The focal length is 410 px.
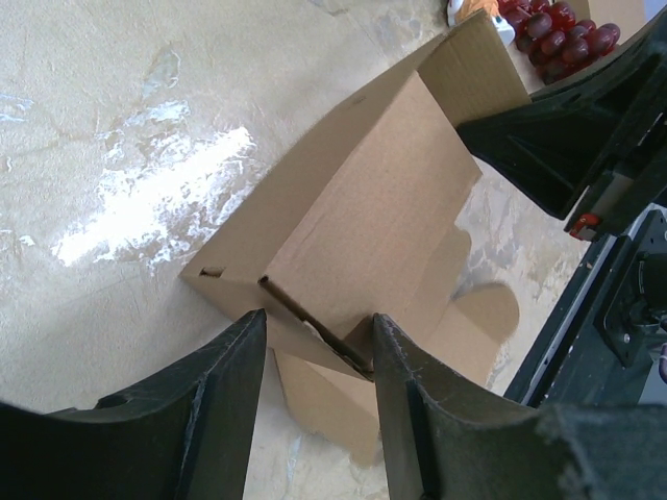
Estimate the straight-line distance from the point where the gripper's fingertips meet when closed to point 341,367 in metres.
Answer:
0.021

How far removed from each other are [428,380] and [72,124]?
0.654 ft

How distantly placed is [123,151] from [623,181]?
0.233m

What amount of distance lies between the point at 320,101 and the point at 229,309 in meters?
0.147

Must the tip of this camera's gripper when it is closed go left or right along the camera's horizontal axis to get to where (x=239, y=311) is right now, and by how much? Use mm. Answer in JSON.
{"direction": "left", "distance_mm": 38}

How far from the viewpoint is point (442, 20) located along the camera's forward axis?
0.330 meters

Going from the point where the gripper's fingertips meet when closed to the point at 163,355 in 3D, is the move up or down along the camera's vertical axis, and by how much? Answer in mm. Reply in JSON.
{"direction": "down", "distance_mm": 27}

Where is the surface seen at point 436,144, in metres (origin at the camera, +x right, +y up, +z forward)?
(0.041, 0.046, 0.172)

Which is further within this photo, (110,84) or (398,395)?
(110,84)

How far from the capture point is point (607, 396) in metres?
0.399

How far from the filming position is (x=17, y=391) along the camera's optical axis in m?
0.171

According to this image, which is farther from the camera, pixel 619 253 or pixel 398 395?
pixel 619 253

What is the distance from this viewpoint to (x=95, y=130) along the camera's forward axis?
0.194 m

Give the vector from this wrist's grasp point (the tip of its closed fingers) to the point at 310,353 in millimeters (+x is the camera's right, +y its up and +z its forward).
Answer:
(-4, -16, 17)

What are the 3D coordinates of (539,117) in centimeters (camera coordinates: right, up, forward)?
(9.8, 6.7, 19.9)

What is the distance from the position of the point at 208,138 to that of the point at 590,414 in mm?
225

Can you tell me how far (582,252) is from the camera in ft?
1.354

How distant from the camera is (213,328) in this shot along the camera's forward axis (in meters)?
0.216

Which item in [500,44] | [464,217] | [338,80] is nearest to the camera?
[500,44]

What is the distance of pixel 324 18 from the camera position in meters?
0.270

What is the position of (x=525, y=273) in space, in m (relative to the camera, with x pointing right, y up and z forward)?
(0.166, -0.018, 0.361)

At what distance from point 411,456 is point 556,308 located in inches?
14.41

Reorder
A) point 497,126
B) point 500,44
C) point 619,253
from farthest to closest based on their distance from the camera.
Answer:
1. point 619,253
2. point 497,126
3. point 500,44

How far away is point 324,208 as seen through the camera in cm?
13.9

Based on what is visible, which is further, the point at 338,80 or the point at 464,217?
the point at 464,217

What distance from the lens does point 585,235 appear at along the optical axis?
0.672ft

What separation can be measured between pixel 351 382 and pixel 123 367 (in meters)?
0.129
